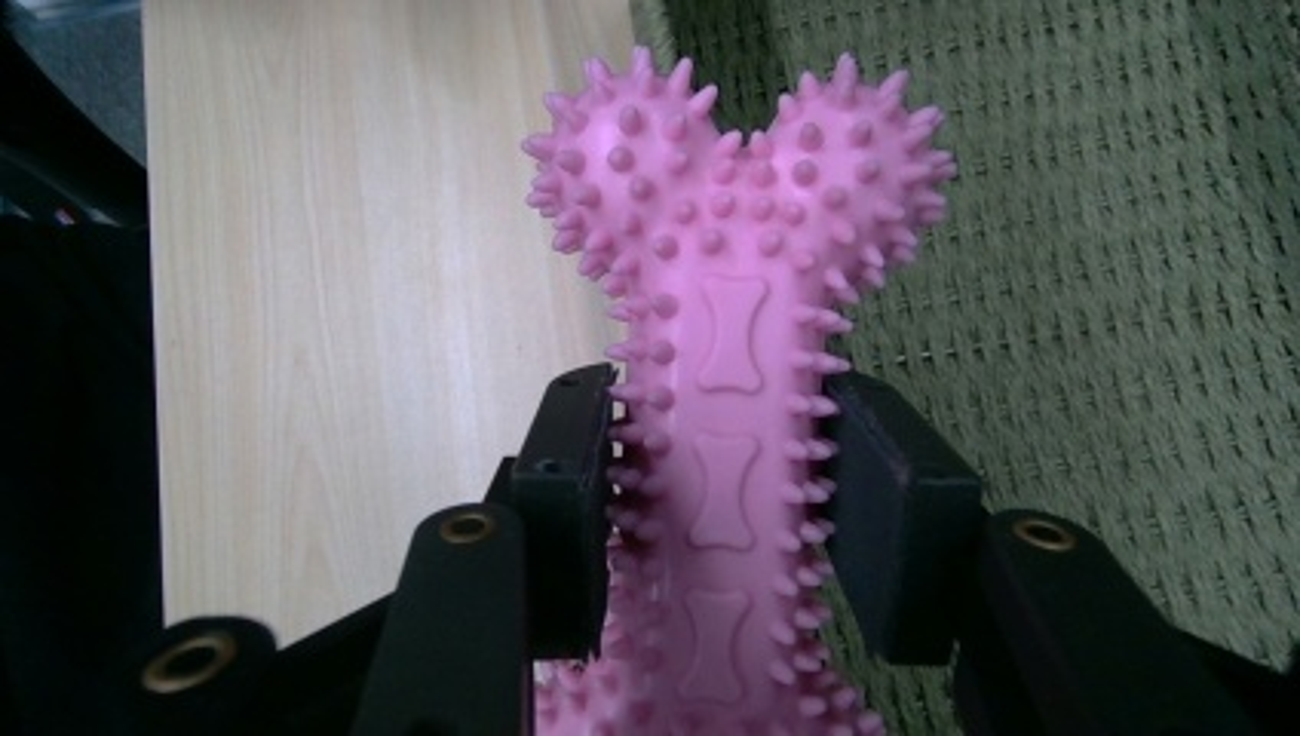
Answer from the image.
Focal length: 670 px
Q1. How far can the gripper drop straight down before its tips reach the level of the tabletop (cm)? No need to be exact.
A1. 16

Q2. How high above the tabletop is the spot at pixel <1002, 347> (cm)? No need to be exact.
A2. 0

